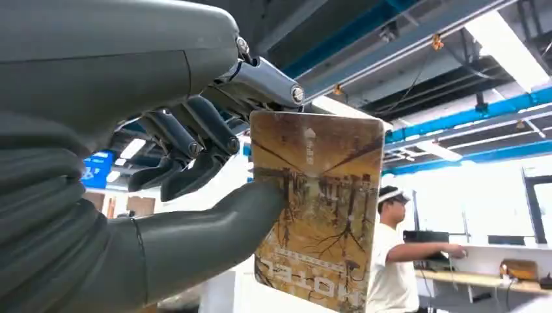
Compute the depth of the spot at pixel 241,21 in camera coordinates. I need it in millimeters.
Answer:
2383 millimeters
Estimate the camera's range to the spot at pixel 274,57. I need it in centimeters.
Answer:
284.3 centimeters
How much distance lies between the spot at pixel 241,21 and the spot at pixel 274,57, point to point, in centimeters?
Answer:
55.4 centimeters
